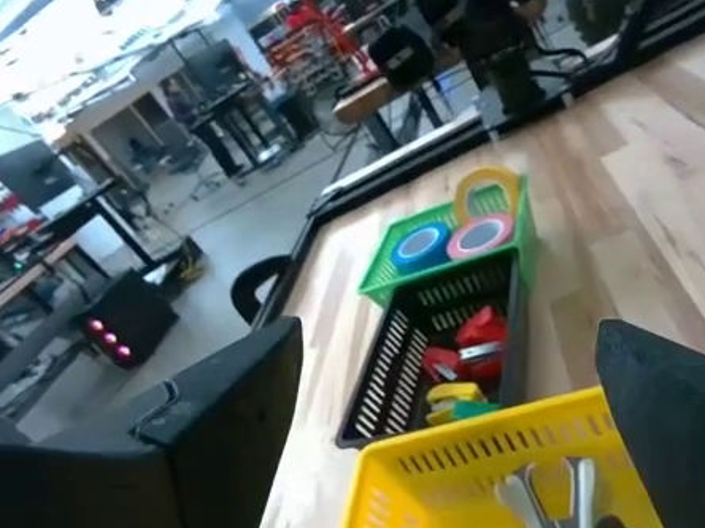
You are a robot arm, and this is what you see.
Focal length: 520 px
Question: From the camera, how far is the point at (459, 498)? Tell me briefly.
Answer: 28.0 cm, roughly.

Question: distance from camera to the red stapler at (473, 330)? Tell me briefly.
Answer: Maybe 36.7 cm.

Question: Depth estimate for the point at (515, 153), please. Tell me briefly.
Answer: Somewhere near 62.8 cm.

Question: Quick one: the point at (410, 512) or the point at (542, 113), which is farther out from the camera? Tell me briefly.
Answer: The point at (542, 113) is further away.

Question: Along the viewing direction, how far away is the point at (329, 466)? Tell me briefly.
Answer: It's 38.5 cm away.

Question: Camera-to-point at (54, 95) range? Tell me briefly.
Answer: Looks like 433.6 cm.

